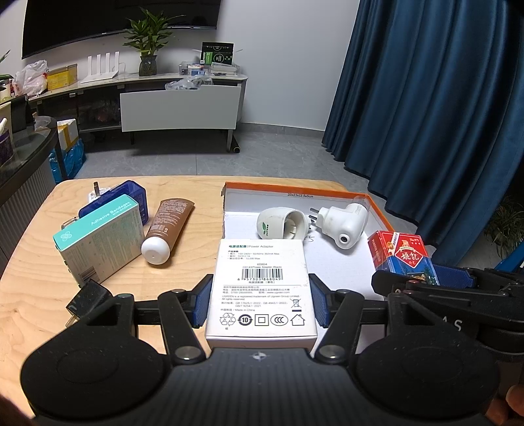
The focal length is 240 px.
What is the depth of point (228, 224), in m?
0.34
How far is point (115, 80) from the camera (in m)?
1.00
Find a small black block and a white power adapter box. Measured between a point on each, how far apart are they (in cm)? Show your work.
Small black block: pixel (87, 297), depth ≈ 18.9 cm
White power adapter box: pixel (262, 272), depth ≈ 13.3 cm
Offset in the image plane ≈ 18.0 cm
Depth offset = 18.9 - 13.3 = 5.6 cm
Total distance = sqrt(offset in the image plane^2 + depth offset^2) = sqrt(18.0^2 + 5.6^2) = 18.9 cm
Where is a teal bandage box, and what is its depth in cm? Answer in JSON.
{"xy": [98, 236], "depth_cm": 20.2}
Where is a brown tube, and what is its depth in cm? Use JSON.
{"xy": [167, 226], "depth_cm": 27.4}
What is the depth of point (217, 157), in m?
1.36
